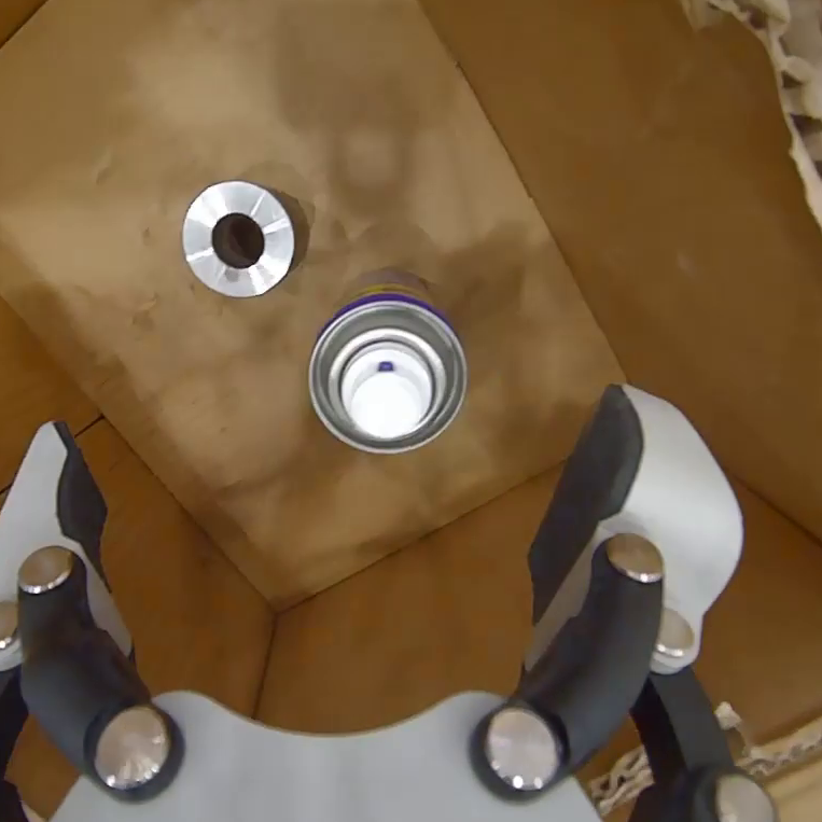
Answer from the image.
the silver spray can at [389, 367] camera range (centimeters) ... 13
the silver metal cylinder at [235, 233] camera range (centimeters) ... 19
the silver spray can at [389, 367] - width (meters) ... 0.04
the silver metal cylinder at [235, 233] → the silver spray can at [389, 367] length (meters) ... 0.09
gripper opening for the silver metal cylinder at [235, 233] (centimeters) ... 4
